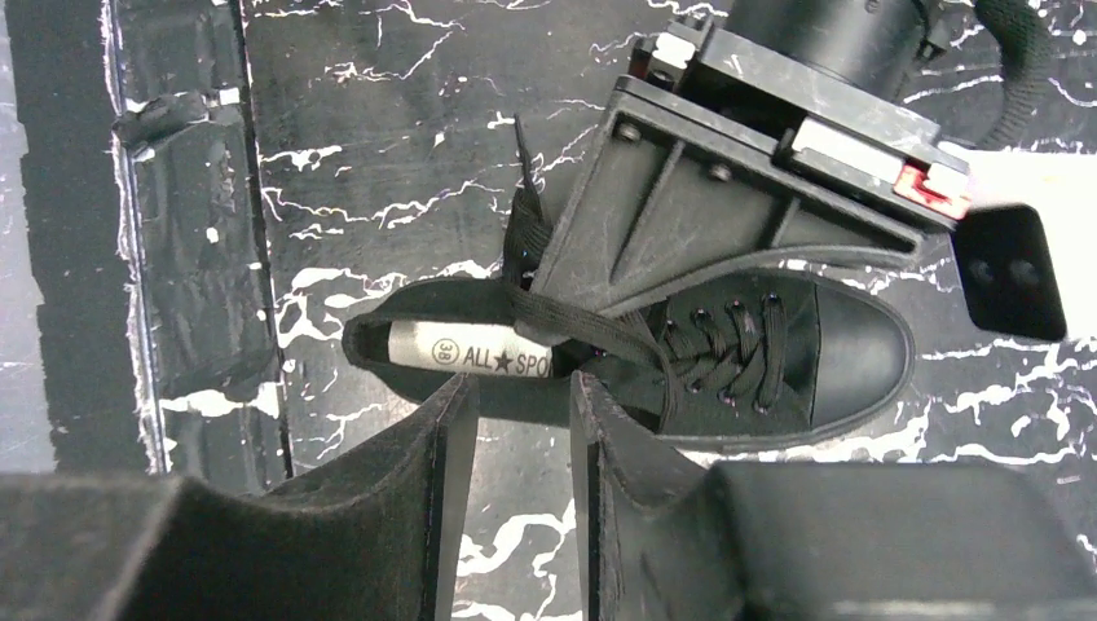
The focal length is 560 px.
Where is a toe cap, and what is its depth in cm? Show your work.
Pixel: (866, 348)
Edge pixels: (860, 413), (865, 296)
Apparent span = √((865 - 860)² + (413 - 296)²) = 117 px
Real span ≈ 5.3 cm
Distance = focal length · real span / apparent span = 560 · 5.3 / 117 = 25.4 cm
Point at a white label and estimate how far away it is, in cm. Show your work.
Pixel: (462, 348)
Edge pixels: (388, 343), (551, 353)
Apparent span = √((551 - 388)² + (353 - 343)²) = 163 px
Real span ≈ 6.8 cm
Distance = focal length · real span / apparent span = 560 · 6.8 / 163 = 23.4 cm
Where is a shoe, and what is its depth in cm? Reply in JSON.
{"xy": [787, 348], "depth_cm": 24.4}
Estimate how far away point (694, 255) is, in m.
0.175
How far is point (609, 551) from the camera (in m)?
0.073
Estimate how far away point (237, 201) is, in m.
0.296
